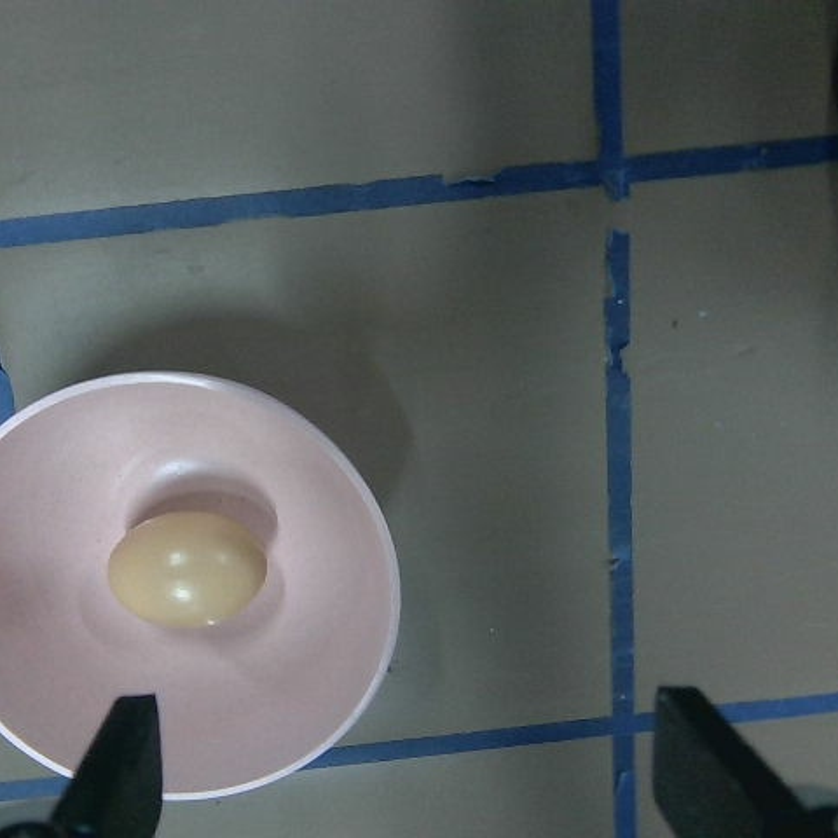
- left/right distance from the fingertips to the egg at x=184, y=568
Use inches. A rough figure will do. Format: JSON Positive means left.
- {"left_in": 3}
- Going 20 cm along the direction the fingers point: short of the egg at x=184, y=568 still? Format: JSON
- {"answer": false}
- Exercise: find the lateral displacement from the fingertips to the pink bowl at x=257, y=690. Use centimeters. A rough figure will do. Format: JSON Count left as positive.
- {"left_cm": 4}
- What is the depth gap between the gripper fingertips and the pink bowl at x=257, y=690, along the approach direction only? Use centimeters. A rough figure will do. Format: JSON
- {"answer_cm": 14}
